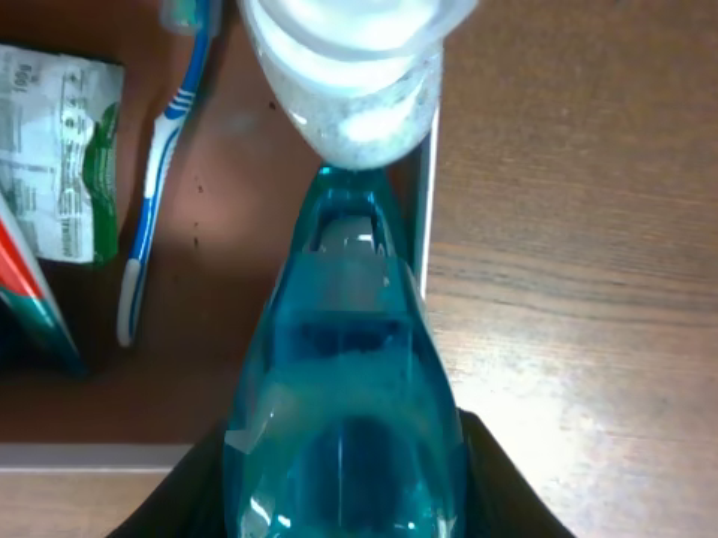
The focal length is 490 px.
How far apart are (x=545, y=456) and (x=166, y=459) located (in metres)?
0.226

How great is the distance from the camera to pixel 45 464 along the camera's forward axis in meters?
0.166

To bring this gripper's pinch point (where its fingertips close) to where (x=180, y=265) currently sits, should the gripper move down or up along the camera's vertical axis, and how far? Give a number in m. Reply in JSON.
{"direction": "up", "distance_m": 0.036}

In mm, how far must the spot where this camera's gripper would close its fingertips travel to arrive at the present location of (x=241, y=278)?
159

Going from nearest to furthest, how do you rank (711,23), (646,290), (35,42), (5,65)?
1. (5,65)
2. (35,42)
3. (711,23)
4. (646,290)

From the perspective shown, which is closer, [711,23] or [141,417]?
[141,417]

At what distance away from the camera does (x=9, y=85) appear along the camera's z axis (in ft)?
0.571

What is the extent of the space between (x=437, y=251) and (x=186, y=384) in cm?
14.2

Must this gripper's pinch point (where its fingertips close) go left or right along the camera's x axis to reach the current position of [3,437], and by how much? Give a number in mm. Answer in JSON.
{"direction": "left", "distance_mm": 128}

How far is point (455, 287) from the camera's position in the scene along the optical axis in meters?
0.259

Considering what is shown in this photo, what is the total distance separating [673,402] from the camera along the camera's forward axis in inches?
11.73

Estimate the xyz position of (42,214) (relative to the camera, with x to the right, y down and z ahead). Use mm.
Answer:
(-134, -23, 194)

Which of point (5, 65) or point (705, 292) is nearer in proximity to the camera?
point (5, 65)

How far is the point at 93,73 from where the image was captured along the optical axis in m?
0.179

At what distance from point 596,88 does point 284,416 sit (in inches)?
9.21

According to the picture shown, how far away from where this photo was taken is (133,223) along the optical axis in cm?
22.7

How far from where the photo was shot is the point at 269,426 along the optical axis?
0.063 meters

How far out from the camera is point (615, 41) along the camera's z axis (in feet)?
0.752

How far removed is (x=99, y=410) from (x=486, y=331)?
196 mm

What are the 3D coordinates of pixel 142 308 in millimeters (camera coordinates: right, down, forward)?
(-112, 20, 242)

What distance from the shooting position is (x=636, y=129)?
9.56 inches

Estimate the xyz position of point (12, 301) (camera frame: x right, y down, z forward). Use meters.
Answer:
(-0.150, 0.014, 0.197)

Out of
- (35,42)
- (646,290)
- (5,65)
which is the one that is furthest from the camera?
(646,290)

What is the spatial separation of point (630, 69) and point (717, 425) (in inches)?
8.60

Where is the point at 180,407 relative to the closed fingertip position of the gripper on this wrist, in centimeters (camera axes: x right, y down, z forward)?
(-7.2, 2.8, 11.8)

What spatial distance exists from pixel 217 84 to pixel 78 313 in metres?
0.135

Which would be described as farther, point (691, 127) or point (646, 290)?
point (646, 290)
